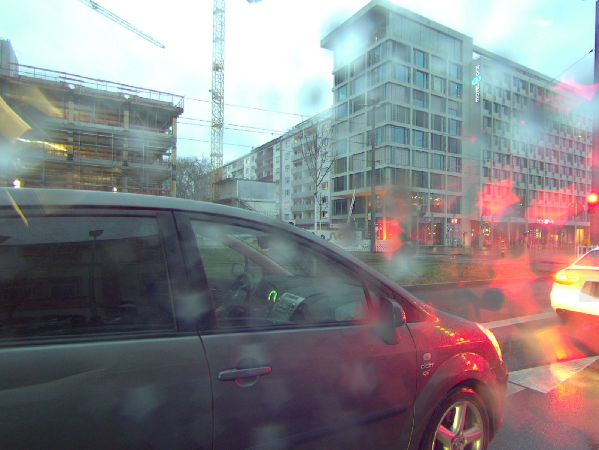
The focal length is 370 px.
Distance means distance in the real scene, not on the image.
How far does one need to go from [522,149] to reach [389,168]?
108 feet

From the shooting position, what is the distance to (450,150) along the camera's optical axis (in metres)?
63.4

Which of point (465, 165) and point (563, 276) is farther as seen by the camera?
point (465, 165)

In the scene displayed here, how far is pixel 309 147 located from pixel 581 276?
7889 millimetres

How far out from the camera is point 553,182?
7751 centimetres

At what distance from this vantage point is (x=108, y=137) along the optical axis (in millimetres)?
42005

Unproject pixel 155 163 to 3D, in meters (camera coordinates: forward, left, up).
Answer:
(42.80, 16.90, 6.88)

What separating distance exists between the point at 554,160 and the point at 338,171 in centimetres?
4706

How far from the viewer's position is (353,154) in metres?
62.2

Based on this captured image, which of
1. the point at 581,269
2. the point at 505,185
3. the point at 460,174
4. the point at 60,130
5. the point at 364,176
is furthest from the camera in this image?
the point at 505,185

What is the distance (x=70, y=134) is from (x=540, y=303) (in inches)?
1737

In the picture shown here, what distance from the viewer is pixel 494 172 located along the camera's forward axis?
6714 cm

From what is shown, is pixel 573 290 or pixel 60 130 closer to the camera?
pixel 573 290

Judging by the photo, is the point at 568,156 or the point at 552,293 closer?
the point at 552,293

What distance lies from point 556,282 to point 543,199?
272ft

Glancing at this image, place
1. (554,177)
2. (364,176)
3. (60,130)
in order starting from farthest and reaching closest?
(554,177) → (364,176) → (60,130)

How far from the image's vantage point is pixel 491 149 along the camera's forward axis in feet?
216

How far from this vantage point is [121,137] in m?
42.9

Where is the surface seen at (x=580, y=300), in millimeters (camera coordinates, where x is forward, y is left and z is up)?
(5452, -4055, -1054)

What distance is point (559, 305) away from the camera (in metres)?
5.67

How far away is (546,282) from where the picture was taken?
581 centimetres

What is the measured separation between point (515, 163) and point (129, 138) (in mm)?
65935

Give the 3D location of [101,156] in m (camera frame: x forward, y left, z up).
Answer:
(44.89, 24.56, 8.15)
